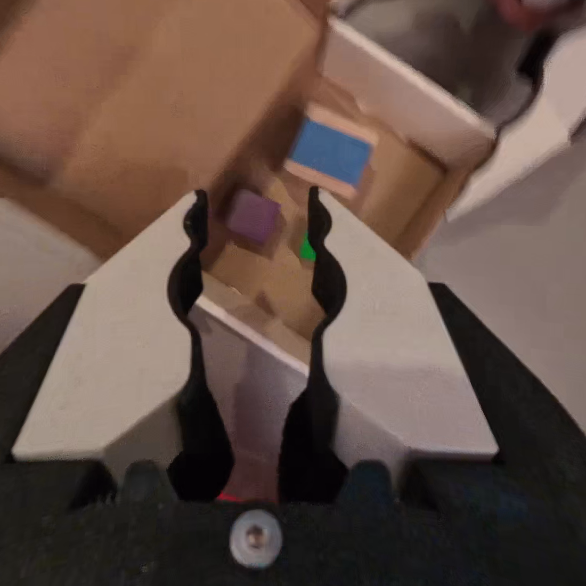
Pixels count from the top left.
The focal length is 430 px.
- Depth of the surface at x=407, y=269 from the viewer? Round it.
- around 4 inches
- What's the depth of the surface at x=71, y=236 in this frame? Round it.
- around 6 inches
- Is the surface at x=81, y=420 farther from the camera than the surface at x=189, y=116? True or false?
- false
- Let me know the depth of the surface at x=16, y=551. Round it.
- around 2 inches
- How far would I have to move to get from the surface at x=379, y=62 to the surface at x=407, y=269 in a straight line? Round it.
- around 6 inches
